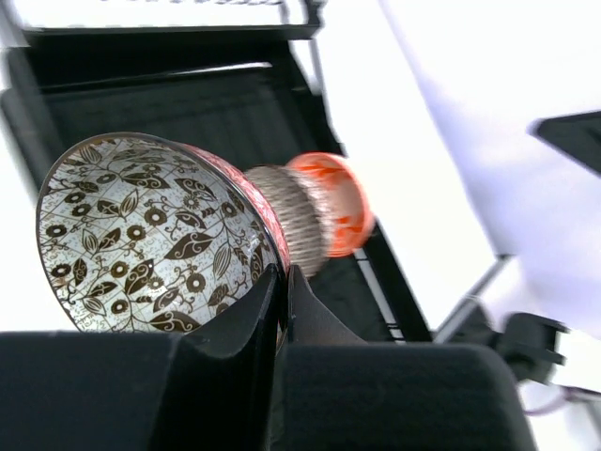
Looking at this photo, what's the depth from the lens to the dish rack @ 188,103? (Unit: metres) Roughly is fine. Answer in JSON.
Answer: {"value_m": 0.40}
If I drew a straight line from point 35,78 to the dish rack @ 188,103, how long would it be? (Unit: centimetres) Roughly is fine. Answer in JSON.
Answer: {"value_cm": 15}
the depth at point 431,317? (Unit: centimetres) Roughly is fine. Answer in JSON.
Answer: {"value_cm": 59}
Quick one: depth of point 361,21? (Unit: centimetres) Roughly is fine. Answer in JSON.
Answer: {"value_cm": 70}
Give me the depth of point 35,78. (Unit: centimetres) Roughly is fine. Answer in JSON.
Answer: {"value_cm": 28}
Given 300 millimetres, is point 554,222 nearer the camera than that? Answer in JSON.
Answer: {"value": false}
